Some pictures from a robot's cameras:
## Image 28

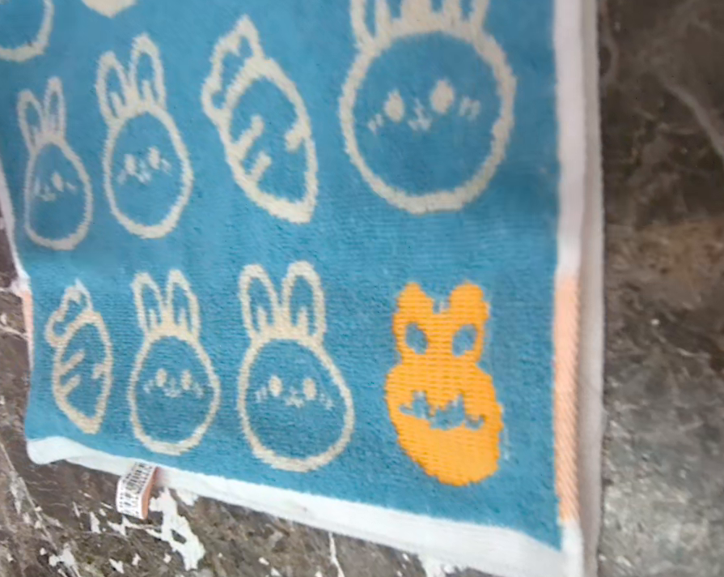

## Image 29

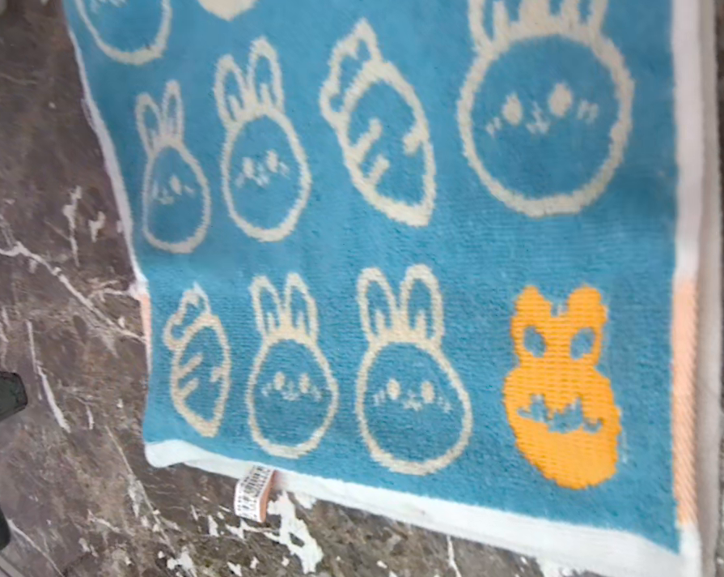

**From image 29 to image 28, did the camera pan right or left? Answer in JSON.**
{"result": "right"}

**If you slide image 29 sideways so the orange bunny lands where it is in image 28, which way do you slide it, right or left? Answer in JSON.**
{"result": "left"}

